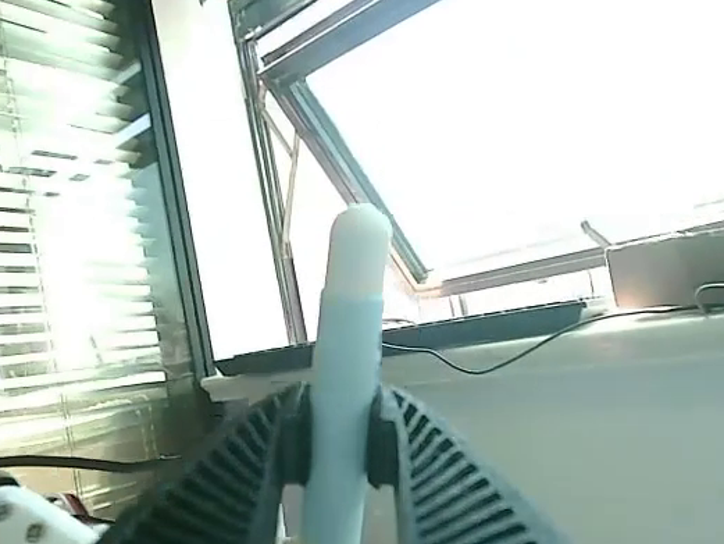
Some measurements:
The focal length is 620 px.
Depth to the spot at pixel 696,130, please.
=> 0.771 m
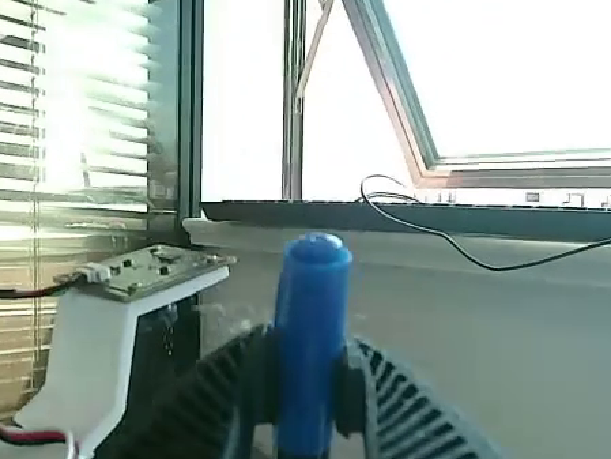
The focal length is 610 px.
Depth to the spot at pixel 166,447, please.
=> 0.093 m
